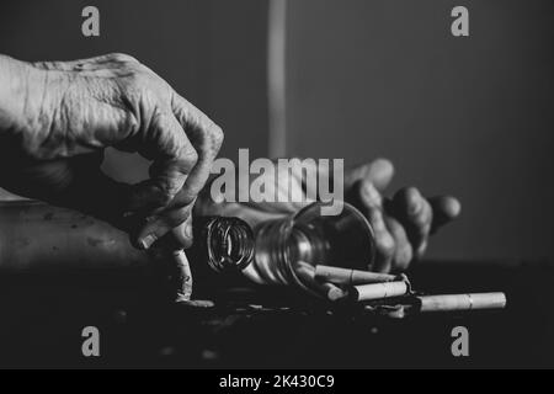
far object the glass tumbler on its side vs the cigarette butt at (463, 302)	The glass tumbler on its side
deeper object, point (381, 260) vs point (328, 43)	Point (328, 43)
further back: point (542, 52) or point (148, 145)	Point (542, 52)
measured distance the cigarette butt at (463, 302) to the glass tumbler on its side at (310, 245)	13 centimetres
